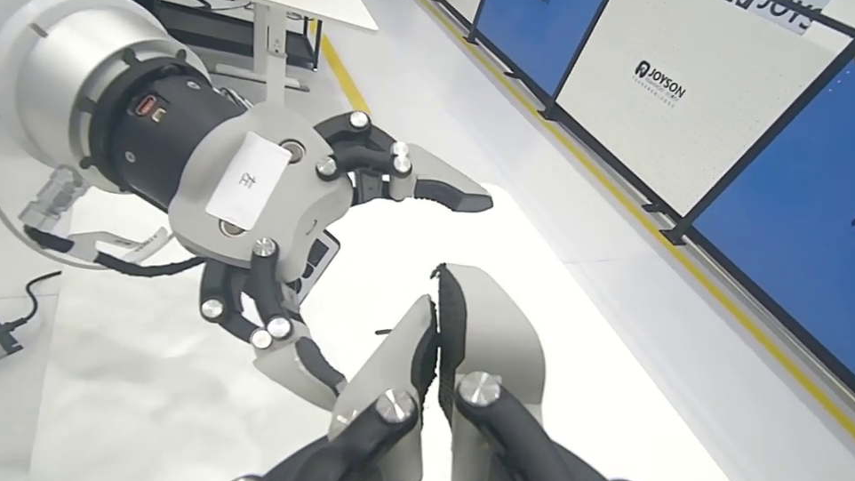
### Is the breadth of the white label located at [246, 186] smaller than 6 centimeters?
yes

### Okay, and how long is the white label located at [246, 186] in centimetres?
4.3 centimeters

